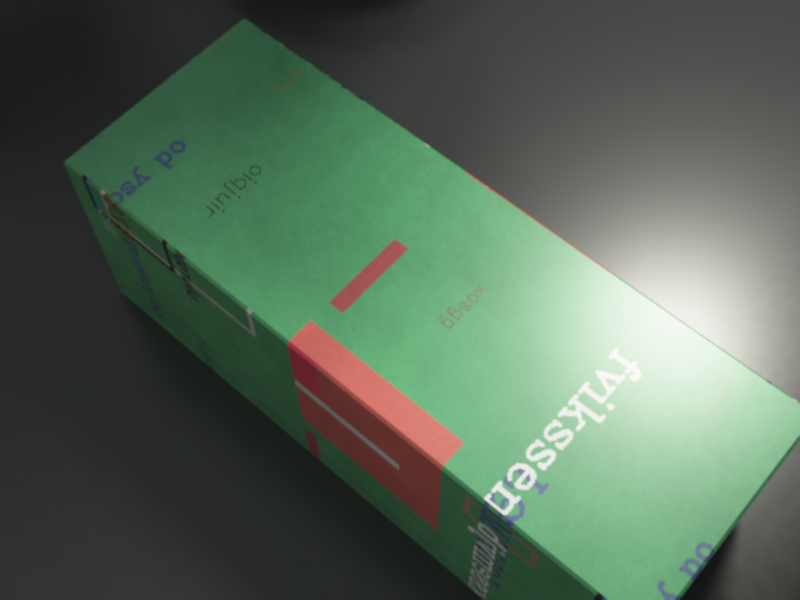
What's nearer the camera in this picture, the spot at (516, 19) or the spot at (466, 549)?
The spot at (466, 549).

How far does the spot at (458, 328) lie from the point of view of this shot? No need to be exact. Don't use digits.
Twenty-eight centimetres.

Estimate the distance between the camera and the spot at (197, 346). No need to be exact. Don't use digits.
Thirty-five centimetres.

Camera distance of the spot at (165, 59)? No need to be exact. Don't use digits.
Forty-two centimetres.

